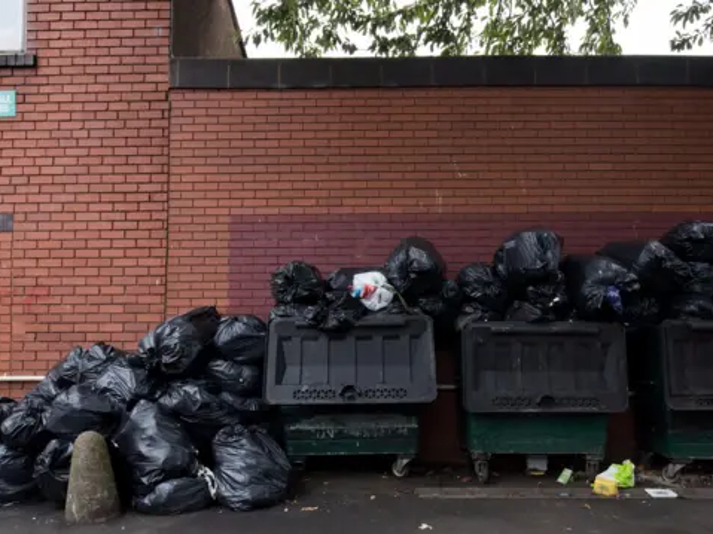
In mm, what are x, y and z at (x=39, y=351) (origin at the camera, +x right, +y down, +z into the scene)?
(-2652, 710, 5742)

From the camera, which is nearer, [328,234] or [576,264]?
[576,264]

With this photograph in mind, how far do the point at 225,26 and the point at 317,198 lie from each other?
3577 mm

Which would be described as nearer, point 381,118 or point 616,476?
point 616,476

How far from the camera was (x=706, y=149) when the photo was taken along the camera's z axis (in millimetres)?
5656

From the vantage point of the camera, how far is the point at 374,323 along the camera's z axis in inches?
182

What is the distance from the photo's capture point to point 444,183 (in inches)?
224

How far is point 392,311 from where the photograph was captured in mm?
4733

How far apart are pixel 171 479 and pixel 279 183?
2.58 meters

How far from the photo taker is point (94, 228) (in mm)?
5768

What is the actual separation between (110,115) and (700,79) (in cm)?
504

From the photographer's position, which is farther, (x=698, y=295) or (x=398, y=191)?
(x=398, y=191)

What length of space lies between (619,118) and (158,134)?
3933 mm

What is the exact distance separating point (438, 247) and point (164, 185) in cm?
238

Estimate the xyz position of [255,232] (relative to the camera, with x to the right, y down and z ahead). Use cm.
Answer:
(-85, -29, 571)

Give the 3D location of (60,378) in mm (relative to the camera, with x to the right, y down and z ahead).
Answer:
(-2171, 819, 5028)

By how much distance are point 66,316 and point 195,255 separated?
47.2 inches

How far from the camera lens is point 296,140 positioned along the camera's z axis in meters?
5.76

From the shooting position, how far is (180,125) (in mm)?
5813

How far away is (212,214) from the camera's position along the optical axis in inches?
226

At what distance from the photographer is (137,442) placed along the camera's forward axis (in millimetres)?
4250
